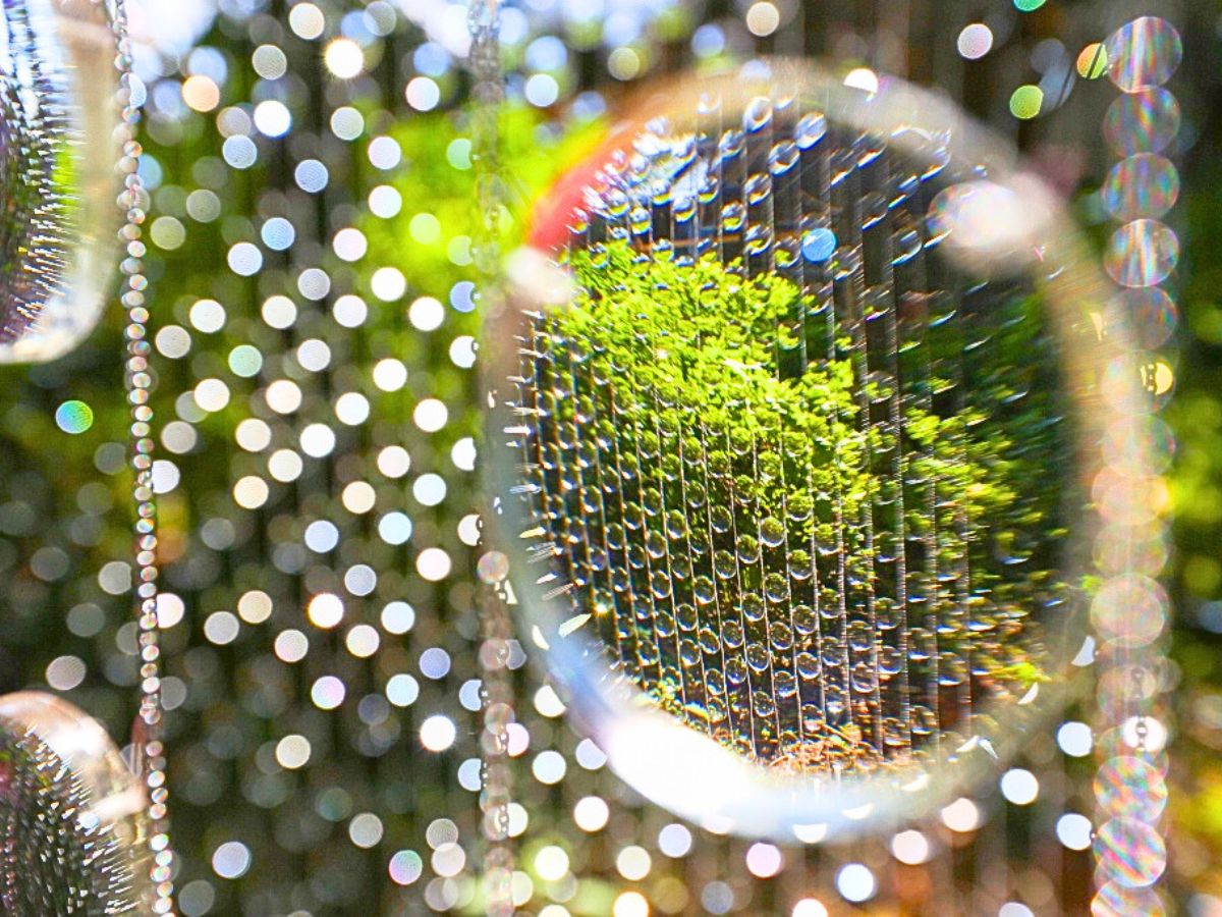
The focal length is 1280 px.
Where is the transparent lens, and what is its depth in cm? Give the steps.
Location: (799, 447)
Opposite edges: (781, 62), (812, 832)
Span in pixels = √((812 − 781)² + (832 − 62)²) = 771 px
True span ≈ 5.0 cm
Distance from the camera = focal length × true span ÷ span in pixels = 1280 × 5.0 ÷ 771 = 8.3 cm
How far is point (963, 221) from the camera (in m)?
0.079
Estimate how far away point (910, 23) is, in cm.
9.5
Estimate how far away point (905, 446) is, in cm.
8.0
